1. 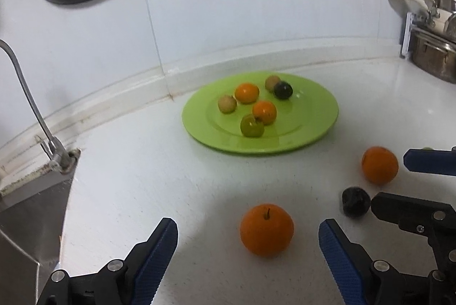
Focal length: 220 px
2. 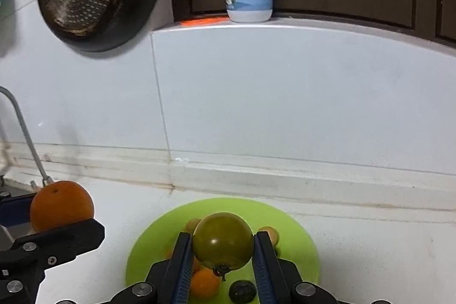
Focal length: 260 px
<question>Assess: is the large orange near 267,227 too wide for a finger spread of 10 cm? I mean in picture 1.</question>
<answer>no</answer>
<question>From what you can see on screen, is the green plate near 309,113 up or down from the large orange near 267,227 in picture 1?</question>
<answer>up</answer>
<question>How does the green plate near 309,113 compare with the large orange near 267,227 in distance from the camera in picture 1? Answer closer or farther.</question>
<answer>farther</answer>
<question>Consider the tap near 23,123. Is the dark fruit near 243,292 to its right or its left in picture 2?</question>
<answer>right</answer>
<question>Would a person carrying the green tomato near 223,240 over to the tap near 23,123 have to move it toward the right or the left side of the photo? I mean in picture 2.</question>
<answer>left</answer>
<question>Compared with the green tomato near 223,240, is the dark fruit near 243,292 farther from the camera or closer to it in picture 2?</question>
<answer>farther</answer>
